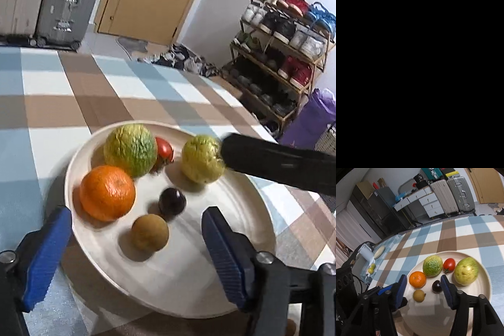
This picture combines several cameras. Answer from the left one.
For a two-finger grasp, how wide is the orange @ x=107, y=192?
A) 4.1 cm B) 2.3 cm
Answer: A
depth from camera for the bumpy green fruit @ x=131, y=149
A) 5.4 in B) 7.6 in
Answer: B
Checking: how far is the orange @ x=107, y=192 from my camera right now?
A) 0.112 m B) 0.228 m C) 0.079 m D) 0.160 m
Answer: D
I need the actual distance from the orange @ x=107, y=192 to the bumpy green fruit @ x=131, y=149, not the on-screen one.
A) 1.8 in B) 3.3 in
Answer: A
